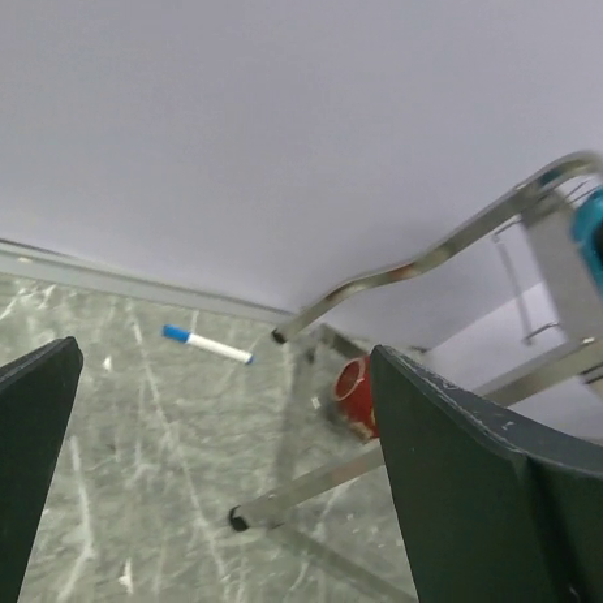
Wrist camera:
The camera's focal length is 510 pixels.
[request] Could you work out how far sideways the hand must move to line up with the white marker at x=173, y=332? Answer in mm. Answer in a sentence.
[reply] The left-right offset of the white marker at x=173, y=332 with respect to the end effector is 77 mm left.
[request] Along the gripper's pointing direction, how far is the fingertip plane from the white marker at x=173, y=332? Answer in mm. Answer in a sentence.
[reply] In the pointing direction, the distance still to close between the jaws and the white marker at x=173, y=332 is 257 mm.
